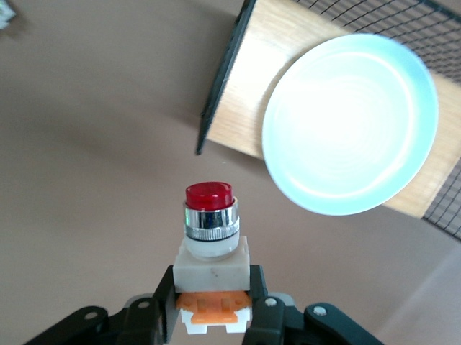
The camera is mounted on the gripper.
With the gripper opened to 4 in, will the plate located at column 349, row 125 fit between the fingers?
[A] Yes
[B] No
B
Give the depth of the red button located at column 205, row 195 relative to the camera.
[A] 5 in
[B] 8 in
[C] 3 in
A
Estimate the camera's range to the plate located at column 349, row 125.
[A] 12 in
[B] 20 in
A
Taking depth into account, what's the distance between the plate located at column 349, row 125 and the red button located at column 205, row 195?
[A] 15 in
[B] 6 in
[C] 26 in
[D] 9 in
D
